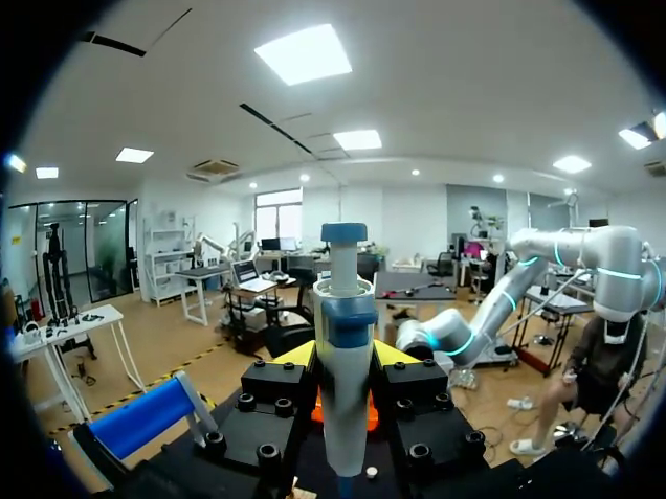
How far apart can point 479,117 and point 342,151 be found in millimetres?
2197

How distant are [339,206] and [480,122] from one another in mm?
3918

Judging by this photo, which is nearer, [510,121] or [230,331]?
[510,121]

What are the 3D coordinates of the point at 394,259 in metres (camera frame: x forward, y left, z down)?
(5.093, -1.437, 0.242)

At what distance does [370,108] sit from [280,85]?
3.288 ft

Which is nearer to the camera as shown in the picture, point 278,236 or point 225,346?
point 225,346

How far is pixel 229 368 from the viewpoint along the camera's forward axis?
176.9 centimetres

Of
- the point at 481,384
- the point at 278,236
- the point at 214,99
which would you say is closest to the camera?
the point at 481,384

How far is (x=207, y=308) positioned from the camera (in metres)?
3.445

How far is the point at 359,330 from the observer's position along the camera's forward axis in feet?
0.251

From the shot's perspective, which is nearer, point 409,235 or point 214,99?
point 214,99

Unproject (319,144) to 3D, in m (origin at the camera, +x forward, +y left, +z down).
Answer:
(3.145, 0.212, -1.606)

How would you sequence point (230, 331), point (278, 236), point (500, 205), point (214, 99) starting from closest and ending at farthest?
1. point (214, 99)
2. point (230, 331)
3. point (500, 205)
4. point (278, 236)

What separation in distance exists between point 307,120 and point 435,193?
3657 millimetres

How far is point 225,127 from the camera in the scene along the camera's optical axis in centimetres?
221.5

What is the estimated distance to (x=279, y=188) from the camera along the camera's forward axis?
567.7cm

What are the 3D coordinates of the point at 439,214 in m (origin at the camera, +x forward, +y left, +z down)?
(4.785, -2.489, -0.837)

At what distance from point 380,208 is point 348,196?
0.863 metres

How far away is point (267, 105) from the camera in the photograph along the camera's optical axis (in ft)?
6.258

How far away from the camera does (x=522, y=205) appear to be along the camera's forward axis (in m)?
4.119

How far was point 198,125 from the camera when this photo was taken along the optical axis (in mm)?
2000

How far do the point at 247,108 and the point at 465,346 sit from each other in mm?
2586

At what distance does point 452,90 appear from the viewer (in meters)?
1.462
